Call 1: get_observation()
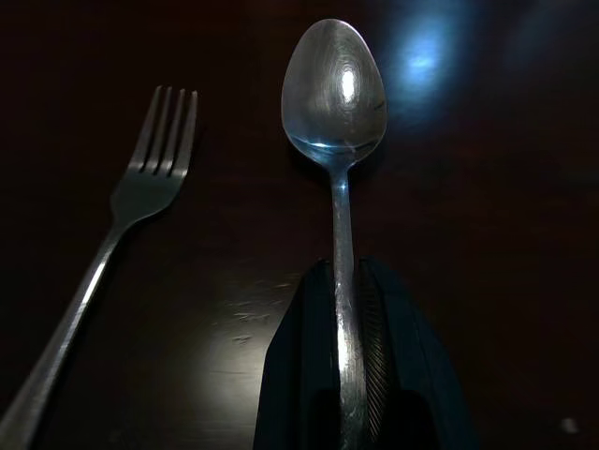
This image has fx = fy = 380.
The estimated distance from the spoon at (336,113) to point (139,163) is 0.075 m.
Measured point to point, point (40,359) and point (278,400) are 0.074 m apart.
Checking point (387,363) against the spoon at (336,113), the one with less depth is point (387,363).
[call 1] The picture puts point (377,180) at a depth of 0.147 m.
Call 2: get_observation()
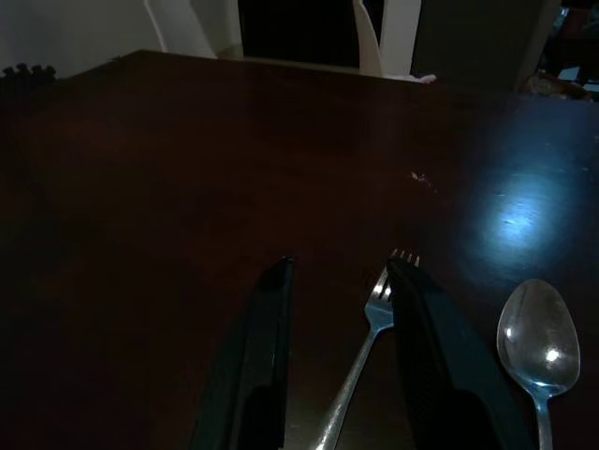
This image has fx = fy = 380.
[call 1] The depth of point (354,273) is 0.107 m.
